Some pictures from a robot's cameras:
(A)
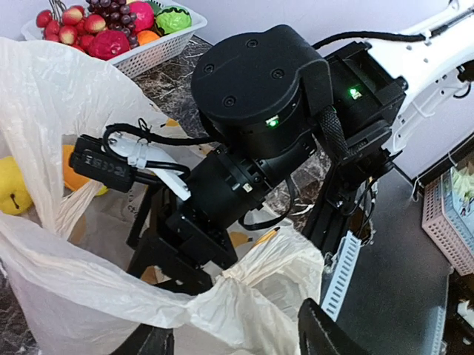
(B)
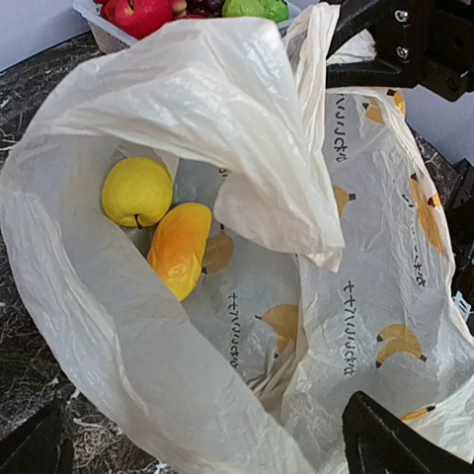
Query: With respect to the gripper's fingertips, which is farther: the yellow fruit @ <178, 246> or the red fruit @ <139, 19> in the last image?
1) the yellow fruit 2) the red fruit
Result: 2
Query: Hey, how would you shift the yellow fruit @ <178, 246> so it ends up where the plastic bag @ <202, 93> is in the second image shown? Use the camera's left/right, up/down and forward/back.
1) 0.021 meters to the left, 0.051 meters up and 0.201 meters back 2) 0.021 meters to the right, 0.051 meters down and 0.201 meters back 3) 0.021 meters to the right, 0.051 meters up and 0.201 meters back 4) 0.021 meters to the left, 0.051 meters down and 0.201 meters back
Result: 3
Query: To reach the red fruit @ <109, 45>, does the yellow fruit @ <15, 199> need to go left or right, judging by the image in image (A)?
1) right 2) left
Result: 1
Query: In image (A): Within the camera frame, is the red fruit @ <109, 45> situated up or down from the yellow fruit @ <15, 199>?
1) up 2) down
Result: 1
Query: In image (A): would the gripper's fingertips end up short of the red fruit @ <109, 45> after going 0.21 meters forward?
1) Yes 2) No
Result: 1
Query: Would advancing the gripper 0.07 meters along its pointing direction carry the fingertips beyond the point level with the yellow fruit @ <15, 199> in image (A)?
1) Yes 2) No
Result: 2
